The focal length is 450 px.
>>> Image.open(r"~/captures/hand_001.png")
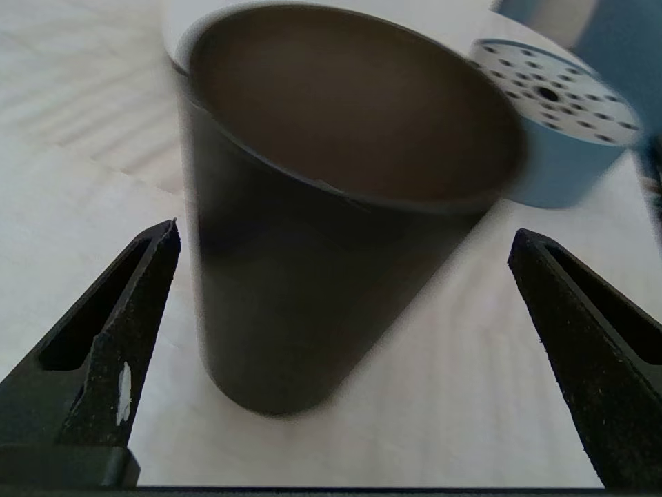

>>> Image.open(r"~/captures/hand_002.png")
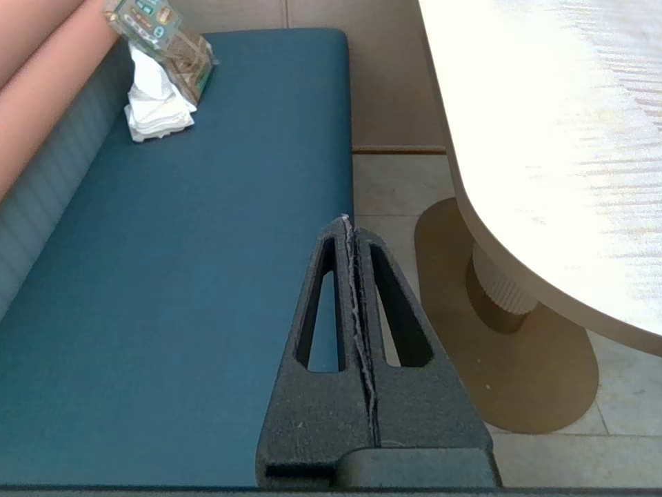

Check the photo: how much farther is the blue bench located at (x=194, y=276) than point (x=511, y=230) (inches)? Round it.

Approximately 14 inches.

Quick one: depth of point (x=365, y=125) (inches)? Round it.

Looks like 65 inches.

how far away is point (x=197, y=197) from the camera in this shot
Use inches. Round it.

Maybe 33 inches.

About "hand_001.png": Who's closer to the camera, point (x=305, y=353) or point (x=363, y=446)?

Closer: point (x=305, y=353)

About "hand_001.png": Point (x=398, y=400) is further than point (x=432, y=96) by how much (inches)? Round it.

Depth difference is 2 inches.

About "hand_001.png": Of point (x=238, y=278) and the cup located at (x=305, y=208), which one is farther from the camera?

I'd go with point (x=238, y=278).

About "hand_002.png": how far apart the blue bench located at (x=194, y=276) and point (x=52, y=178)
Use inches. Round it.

That's roughly 14 inches.

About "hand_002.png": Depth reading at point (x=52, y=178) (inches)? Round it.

Point (x=52, y=178) sits about 32 inches away.

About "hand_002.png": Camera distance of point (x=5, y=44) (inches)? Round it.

Estimated at 25 inches.

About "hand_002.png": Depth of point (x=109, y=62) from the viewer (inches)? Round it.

Estimated at 39 inches.

